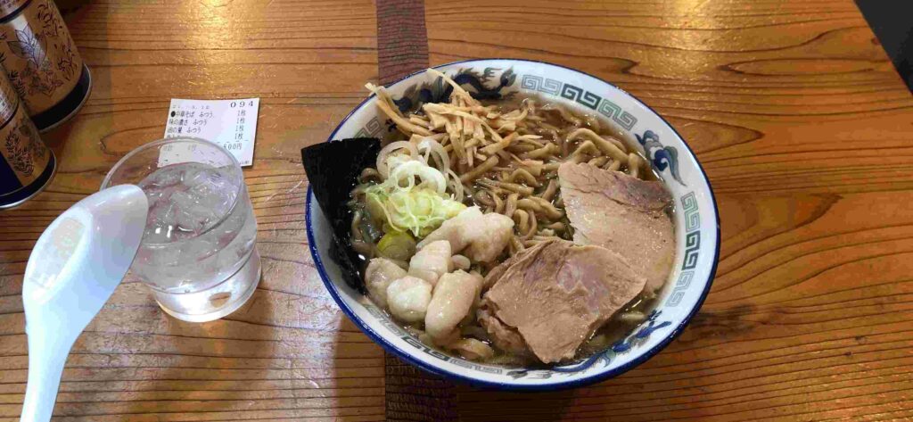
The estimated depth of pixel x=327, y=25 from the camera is 53.9 centimetres.
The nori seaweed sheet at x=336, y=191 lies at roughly 40.1 centimetres from the camera.
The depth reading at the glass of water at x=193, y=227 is 37.0 centimetres.
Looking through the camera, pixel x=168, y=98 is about 49.4 centimetres away.
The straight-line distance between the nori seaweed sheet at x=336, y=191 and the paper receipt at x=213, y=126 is 12.4 centimetres.
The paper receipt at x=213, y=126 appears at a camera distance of 47.9 centimetres.
